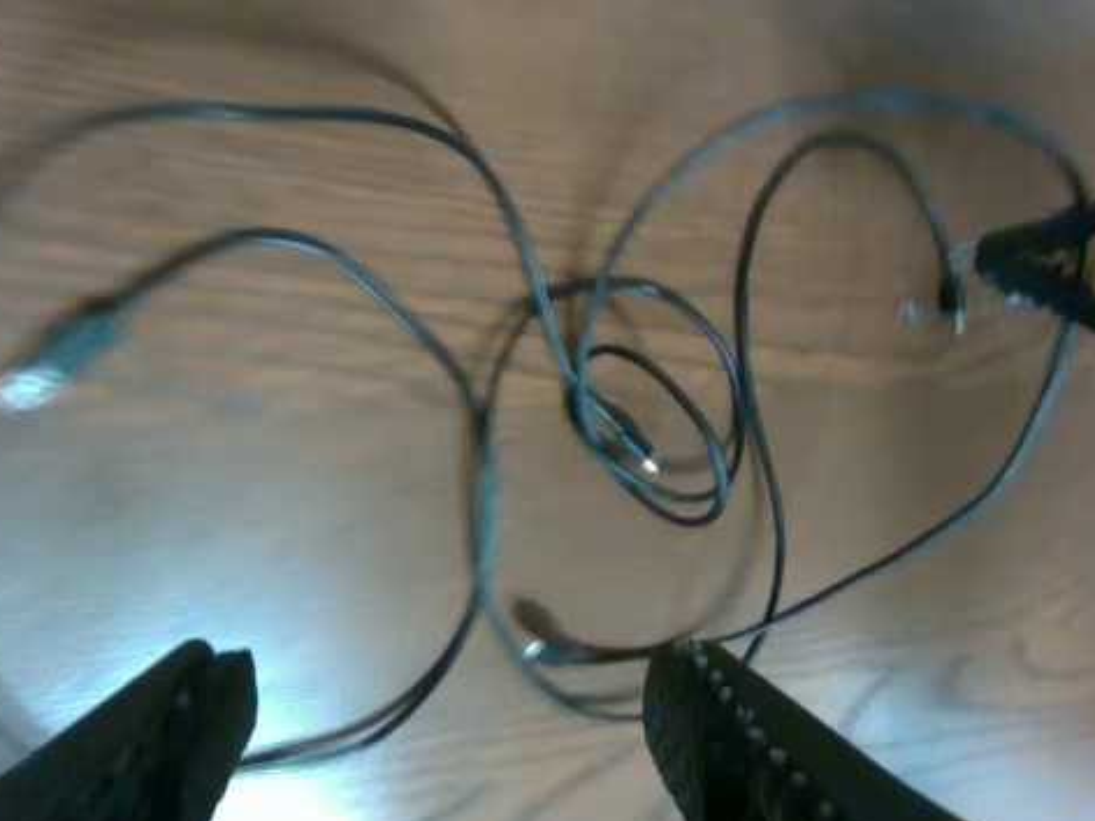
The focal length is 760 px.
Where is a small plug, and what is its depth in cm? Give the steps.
Pixel: (73, 344)
Endpoints: (3, 408), (115, 304)
Size in pixels = √((115 - 3)² + (408 - 304)²) = 153 px
Physical size ≈ 5.2 cm
Distance = focal length × physical size / size in pixels = 760 × 5.2 / 153 = 25.8 cm
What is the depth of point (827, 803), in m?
0.062
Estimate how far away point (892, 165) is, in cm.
42.5
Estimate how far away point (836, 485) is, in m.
0.432
